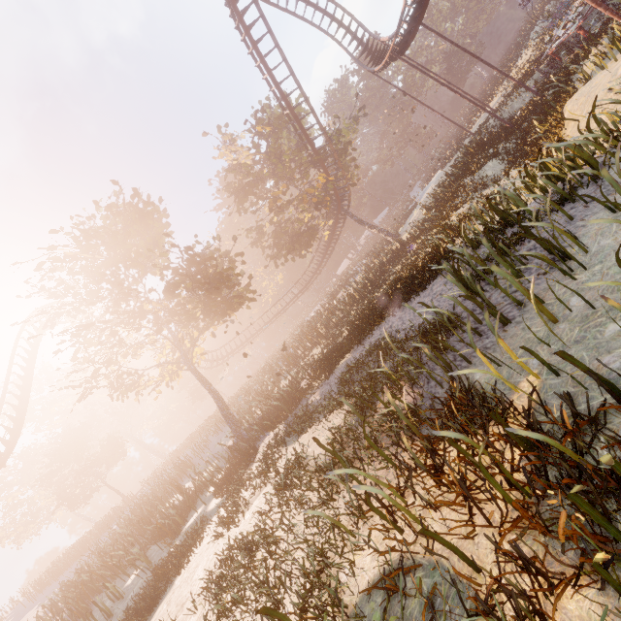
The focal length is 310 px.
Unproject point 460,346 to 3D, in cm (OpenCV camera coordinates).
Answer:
(275, 67, 569)

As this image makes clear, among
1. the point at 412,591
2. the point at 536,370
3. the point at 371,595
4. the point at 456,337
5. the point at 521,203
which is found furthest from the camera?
the point at 521,203

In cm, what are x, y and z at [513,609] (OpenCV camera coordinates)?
(138, 204, 212)

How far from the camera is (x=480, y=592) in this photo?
251 centimetres

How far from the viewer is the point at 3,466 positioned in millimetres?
19562

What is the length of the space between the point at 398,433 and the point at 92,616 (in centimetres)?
1415

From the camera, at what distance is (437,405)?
498 cm

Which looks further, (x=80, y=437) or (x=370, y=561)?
(x=80, y=437)

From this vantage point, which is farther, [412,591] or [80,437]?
[80,437]

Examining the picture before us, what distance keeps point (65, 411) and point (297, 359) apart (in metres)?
40.3

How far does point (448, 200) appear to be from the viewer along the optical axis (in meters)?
19.2

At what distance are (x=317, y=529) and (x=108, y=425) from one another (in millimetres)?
58273

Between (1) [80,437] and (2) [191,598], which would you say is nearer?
(2) [191,598]

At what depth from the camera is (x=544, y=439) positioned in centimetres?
235

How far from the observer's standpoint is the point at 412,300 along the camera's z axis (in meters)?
10.9

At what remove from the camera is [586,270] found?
13.9 ft

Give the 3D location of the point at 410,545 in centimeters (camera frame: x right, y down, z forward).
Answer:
(108, 252, 332)

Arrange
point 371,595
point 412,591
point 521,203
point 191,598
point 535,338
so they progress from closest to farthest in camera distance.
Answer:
point 412,591, point 371,595, point 535,338, point 521,203, point 191,598

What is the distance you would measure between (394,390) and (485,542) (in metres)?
3.50

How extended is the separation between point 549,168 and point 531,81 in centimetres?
2338

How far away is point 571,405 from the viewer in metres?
2.69

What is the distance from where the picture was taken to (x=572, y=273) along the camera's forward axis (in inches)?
175

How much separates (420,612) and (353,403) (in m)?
4.98
